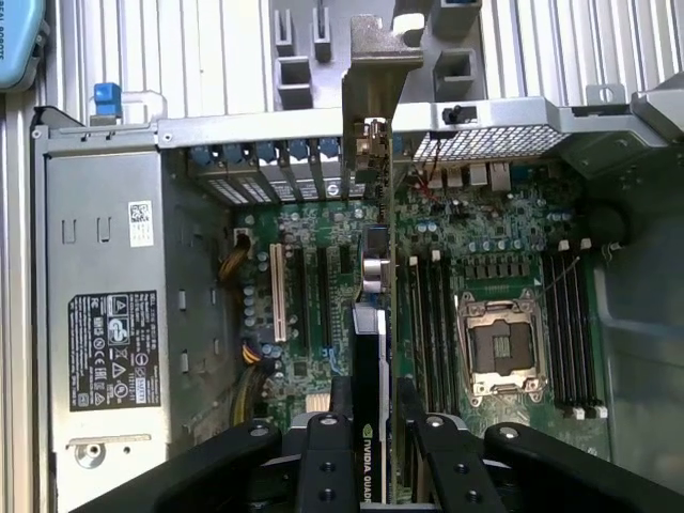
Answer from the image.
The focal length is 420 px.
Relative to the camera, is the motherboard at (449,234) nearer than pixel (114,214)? No
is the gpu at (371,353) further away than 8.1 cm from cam Yes
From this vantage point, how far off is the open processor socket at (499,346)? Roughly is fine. 38 cm
